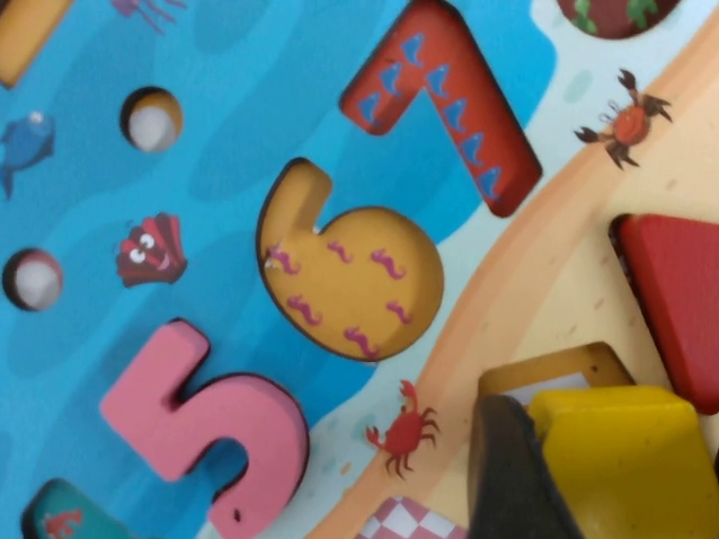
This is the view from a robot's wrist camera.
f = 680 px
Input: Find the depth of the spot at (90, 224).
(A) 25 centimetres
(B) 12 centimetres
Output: (B)
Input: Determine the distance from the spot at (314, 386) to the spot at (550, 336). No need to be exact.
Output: 4 centimetres
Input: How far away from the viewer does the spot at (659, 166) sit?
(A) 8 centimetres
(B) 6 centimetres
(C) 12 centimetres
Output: (C)
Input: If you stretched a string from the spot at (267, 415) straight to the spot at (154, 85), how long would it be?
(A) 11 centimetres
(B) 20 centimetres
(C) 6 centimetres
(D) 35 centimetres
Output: (C)
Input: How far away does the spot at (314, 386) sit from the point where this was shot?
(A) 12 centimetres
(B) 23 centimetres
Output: (A)
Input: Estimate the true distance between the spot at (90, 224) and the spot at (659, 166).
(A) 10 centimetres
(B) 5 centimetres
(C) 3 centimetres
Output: (A)
